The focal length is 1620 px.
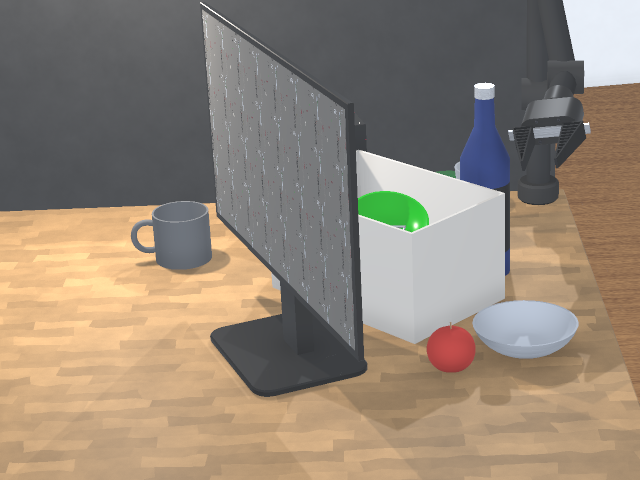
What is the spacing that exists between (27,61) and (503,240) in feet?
3.413

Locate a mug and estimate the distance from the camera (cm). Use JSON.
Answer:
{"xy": [178, 235], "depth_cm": 256.5}

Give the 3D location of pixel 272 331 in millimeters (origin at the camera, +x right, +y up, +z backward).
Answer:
(-69, -132, -2344)

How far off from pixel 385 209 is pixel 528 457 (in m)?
0.567

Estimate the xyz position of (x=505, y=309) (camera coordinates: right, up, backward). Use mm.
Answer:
(267, -100, -2328)

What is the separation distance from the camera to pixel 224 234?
8.908 feet

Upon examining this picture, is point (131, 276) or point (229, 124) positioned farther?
point (131, 276)

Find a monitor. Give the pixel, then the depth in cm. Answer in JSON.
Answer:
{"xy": [286, 209], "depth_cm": 216.4}

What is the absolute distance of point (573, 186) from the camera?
494.9 cm

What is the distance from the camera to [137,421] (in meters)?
2.137

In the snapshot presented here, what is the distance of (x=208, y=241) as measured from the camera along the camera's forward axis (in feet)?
8.541

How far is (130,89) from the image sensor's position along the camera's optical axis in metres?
2.982

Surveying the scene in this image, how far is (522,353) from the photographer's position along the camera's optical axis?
7.256 feet

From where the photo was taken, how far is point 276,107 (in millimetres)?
2123

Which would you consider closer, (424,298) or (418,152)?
(424,298)

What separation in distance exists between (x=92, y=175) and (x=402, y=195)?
823 millimetres

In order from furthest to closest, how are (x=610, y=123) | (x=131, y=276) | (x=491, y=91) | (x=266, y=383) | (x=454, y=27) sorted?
(x=610, y=123), (x=454, y=27), (x=131, y=276), (x=491, y=91), (x=266, y=383)

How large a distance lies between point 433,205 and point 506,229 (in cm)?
11.8

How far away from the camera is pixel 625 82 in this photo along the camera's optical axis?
5.855m
